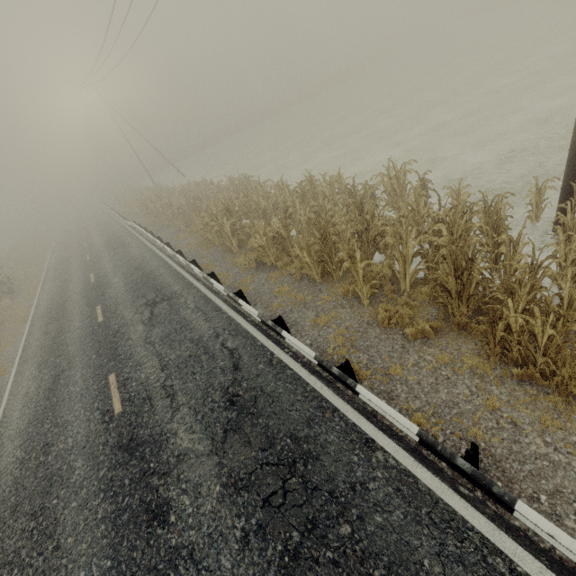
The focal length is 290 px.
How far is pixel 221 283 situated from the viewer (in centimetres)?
976

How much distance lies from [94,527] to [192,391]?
2.65 metres

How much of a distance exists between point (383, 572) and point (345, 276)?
6.05 m

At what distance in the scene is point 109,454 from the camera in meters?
6.02

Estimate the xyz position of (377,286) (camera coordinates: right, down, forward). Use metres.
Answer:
(2.13, -0.03, 6.84)

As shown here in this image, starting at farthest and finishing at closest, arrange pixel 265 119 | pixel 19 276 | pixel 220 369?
1. pixel 265 119
2. pixel 19 276
3. pixel 220 369

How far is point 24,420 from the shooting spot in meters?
8.27

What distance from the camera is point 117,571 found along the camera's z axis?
426 cm

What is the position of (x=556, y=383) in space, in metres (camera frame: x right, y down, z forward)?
(3.61, 1.29, 3.87)

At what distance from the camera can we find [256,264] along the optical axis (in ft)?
35.4

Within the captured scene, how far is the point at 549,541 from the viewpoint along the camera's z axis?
104 inches

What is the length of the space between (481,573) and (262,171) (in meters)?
26.3

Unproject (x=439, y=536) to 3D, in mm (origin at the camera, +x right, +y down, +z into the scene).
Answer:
(1761, 2889, 3344)

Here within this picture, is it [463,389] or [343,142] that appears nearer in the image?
[463,389]

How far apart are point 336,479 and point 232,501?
1.64m

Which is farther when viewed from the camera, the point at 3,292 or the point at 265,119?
the point at 265,119

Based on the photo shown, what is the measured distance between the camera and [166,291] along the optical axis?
11438mm

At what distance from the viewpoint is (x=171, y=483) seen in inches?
197

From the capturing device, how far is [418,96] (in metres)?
25.1

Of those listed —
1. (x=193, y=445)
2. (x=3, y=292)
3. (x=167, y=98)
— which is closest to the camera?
(x=193, y=445)
